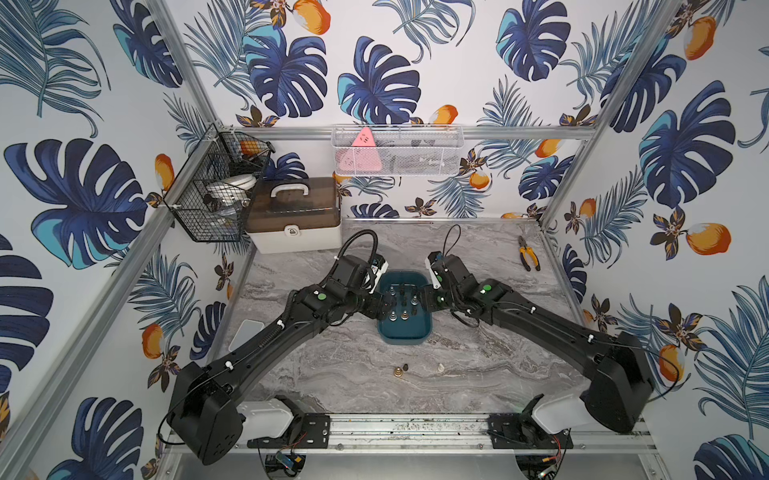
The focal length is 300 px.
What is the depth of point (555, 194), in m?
1.155
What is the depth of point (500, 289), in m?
0.587
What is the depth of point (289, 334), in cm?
49.7
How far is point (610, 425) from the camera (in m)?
0.454
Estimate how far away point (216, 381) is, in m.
0.417
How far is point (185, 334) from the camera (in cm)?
82.0
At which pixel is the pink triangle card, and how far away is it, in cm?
(362, 156), 88.9 cm
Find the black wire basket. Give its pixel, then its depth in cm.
(209, 196), 85.3 cm
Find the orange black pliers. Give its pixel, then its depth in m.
(525, 251), 1.134 m
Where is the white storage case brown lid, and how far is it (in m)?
(291, 214), 1.041 m
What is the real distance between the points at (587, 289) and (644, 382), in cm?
64.7
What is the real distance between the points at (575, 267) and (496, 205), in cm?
37.0
